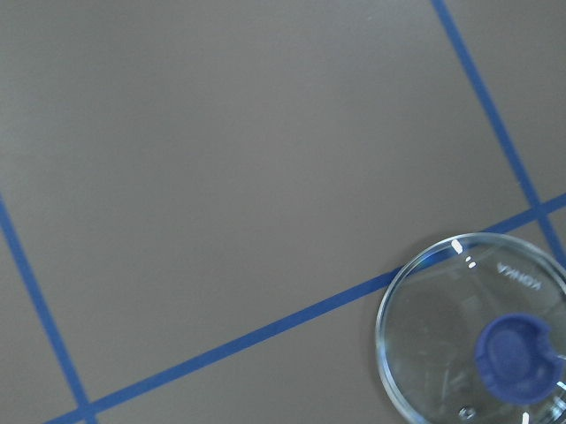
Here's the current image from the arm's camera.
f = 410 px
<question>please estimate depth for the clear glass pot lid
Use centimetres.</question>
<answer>33.1 cm.</answer>
